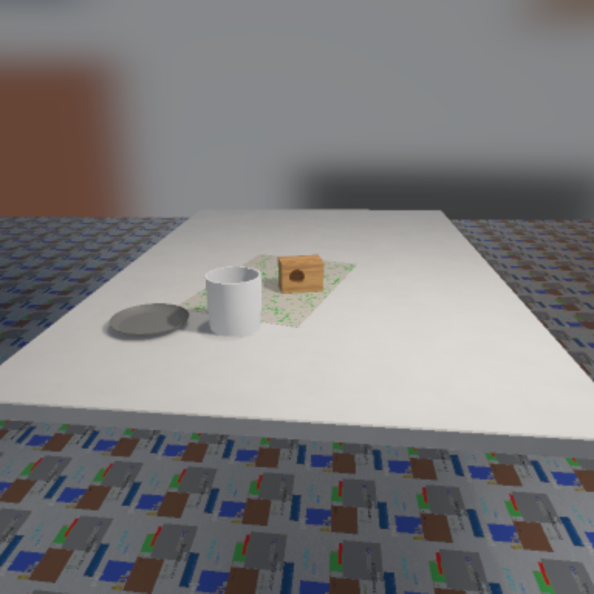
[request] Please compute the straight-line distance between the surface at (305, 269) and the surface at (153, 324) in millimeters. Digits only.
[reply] 326
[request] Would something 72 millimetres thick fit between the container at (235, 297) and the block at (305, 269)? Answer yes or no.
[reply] yes
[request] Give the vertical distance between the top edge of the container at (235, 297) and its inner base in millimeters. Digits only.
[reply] 89
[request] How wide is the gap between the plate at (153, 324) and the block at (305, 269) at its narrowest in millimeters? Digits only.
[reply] 213
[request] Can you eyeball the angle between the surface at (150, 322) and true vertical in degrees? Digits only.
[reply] 89
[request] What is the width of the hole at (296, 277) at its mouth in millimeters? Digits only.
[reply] 32
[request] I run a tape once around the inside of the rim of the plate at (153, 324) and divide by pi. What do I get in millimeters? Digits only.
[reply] 139
